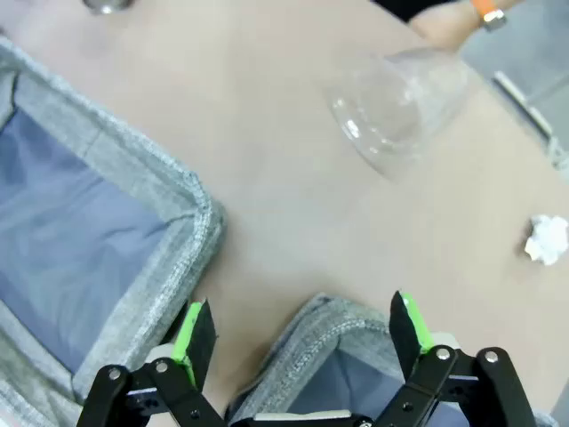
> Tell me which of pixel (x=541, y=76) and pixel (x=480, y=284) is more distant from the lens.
Pixel (x=541, y=76).
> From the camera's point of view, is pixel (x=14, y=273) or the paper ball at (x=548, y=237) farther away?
The paper ball at (x=548, y=237).
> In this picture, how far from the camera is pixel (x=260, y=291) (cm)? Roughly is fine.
24 cm.
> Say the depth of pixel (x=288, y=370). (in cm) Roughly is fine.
16 cm.
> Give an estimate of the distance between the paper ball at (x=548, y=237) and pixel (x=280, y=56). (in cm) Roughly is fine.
32 cm.
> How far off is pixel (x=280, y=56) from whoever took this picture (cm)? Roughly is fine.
27 cm.
